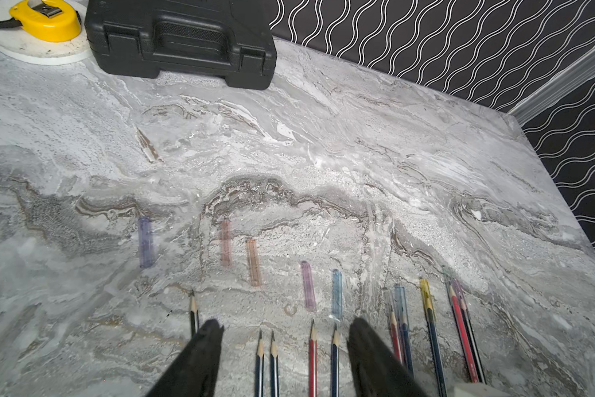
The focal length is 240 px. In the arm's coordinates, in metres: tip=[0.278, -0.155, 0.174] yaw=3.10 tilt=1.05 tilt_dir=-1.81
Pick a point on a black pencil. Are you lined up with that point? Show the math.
Black pencil: at (194, 304)
Going straight down, the gripper lands at: (229, 348)
Offset right in the image: about -0.037 m
Offset up in the image: about 0.031 m
Image right, in the arm's axes = (cos(yaw), sin(yaw)) = (cos(3.10), sin(3.10)) = (-0.999, 0.042)
Image up, in the arm's axes = (-sin(yaw), cos(yaw)) = (-0.042, -0.999)
Move = offset right * image right + offset up * image up = -0.037 * (-0.999, 0.042) + 0.031 * (-0.042, -0.999) = (0.036, -0.033) m
New position = tip + move = (0.278, -0.155) + (0.036, -0.033) = (0.314, -0.188) m
Distance to move = sqrt(0.036^2 + (-0.033)^2) = 0.049 m
Lined up (within 0.02 m)? 0.049 >= 0.02, so no
